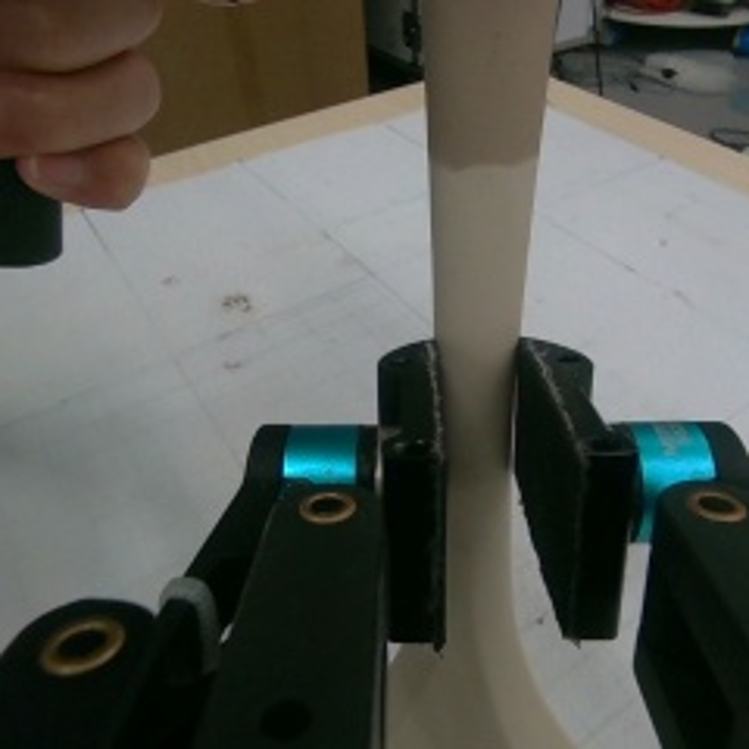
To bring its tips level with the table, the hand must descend 0.148 m.
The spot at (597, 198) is 0.000 m above the table.
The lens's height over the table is 0.228 m.
